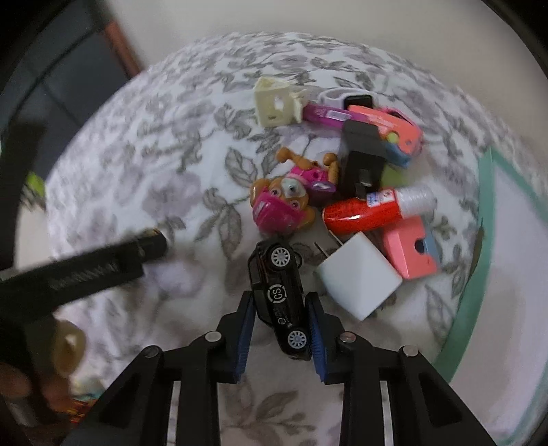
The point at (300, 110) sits 17 cm from the camera.
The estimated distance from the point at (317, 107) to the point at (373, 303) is 18 cm.
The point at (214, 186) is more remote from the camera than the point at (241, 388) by 6 cm.
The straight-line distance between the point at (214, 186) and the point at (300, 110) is 11 cm.
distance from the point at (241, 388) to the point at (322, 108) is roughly 25 cm
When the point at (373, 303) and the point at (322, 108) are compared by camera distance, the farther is the point at (322, 108).
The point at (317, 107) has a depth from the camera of 18 cm.
